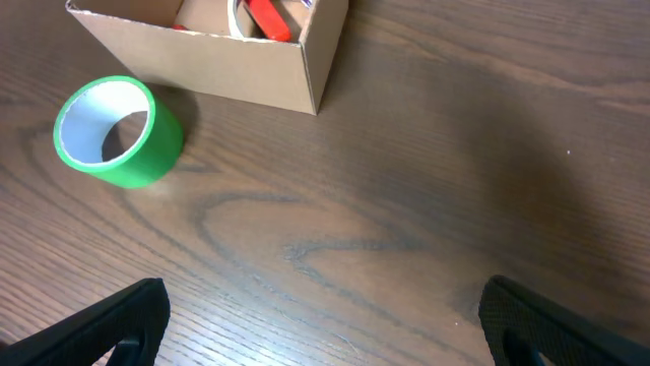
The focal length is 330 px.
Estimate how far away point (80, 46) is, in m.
0.361
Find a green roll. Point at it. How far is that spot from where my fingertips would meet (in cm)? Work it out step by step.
Where the fingertips would meet: at (321, 302), depth ≈ 9.5 cm
Green roll: at (116, 97), depth ≈ 30.2 cm
Forward = object depth − fingertip depth = 30.2 − 9.5 = 20.7 cm
Right of the fingertips ≈ -19.0 cm
Down from the fingertips ≈ -11.3 cm
Total distance = √(forward² + right² + down²) = √(20.7² + (-19.0)² + (-11.3)²) = 30.3 cm
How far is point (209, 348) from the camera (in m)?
0.260
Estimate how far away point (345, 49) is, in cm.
33.4
